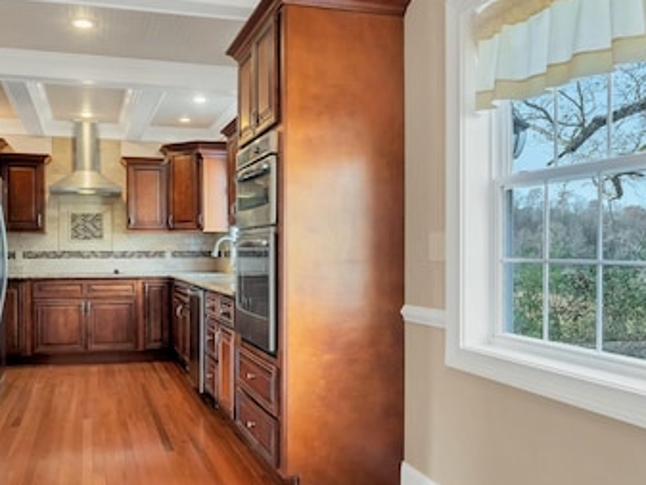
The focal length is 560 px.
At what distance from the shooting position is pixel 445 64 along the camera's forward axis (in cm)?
253

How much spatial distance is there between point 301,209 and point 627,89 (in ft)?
4.16

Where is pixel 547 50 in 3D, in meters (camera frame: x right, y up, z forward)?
(0.73, 0.64, 2.06)

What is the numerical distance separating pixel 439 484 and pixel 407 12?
2.15 metres

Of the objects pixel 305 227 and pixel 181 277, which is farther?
pixel 181 277

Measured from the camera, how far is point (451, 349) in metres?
2.44

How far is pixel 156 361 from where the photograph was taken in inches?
221

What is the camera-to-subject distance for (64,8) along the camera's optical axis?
3.12m

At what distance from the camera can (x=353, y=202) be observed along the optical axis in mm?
2701

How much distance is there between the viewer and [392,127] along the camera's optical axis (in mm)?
2776

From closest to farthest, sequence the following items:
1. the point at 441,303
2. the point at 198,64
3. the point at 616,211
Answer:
1. the point at 616,211
2. the point at 441,303
3. the point at 198,64

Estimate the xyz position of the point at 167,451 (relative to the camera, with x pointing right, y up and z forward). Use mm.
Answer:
(-899, -1206, 3097)

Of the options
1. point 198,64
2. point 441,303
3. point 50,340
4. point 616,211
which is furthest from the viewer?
point 50,340

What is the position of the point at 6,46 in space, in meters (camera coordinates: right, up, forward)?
(-2.17, 1.34, 3.63)

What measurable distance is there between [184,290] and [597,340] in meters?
3.64

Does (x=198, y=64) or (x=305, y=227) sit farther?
(x=198, y=64)

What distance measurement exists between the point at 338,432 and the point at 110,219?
451 cm

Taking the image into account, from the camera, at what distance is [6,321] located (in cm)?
508

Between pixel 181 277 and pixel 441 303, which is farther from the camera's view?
pixel 181 277

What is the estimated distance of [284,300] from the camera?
2.58 meters

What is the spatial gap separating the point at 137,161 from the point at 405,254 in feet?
13.4

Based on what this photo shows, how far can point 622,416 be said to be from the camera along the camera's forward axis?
173cm

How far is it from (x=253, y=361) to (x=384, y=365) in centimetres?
68
